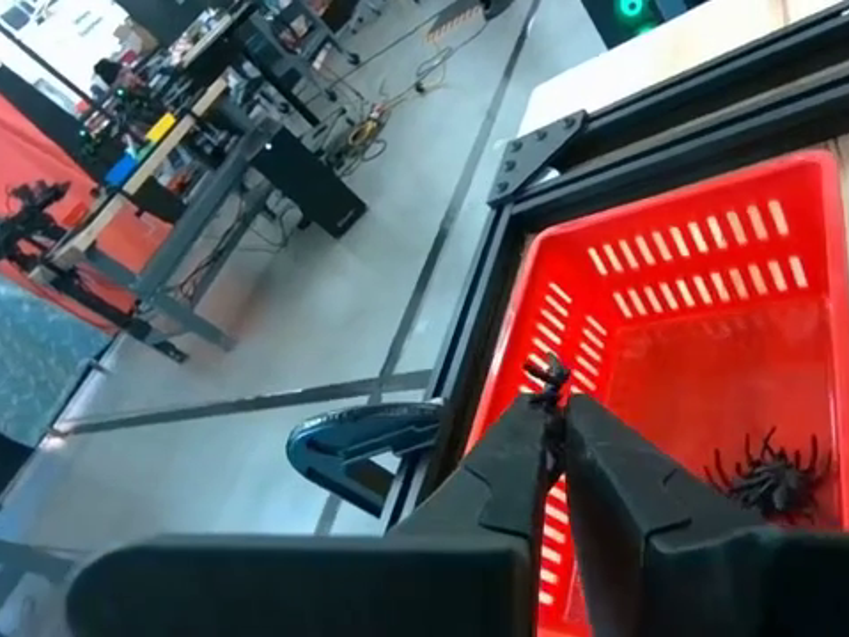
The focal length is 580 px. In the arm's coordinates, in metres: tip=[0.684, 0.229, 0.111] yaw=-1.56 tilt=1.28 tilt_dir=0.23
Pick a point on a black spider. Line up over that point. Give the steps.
Black spider: pixel (773, 487)
Spot straight below the gripper: (756, 611)
Gap right in the image ≈ 0.018 m
Gap up in the image ≈ 0.032 m
Image right, in the arm's axes = (cos(yaw), sin(yaw)) = (cos(-1.56), sin(-1.56)) = (0.011, -1.000)
Image up, in the arm's axes = (-sin(yaw), cos(yaw)) = (1.000, 0.011)
Move = gap right * image right + gap up * image up = 0.018 * (0.011, -1.000) + 0.032 * (1.000, 0.011) = (0.032, -0.018) m
Goal = tip + move = (0.684, 0.229) + (0.032, -0.018) = (0.716, 0.211) m
Length of the move = sqrt(0.032^2 + (-0.018)^2) = 0.037 m
Lined up before moving (within 0.02 m)? 0.037 >= 0.02, so no
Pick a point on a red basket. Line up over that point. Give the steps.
Red basket: pixel (683, 293)
Spot straight below the gripper: (756, 611)
Gap right in the image ≈ 0.016 m (as if seen from straight overhead; perspective puts the point's pixel left of the landing spot)
Gap up in the image ≈ 0.116 m
Image right, in the arm's axes = (cos(yaw), sin(yaw)) = (cos(-1.56), sin(-1.56)) = (0.011, -1.000)
Image up, in the arm's axes = (-sin(yaw), cos(yaw)) = (1.000, 0.011)
Move = gap right * image right + gap up * image up = 0.016 * (0.011, -1.000) + 0.116 * (1.000, 0.011) = (0.116, -0.015) m
Goal = tip + move = (0.684, 0.229) + (0.116, -0.015) = (0.800, 0.214) m
Length of the move = sqrt(0.116^2 + (-0.015)^2) = 0.117 m
Lined up before moving (within 0.02 m)? 0.117 >= 0.02, so no
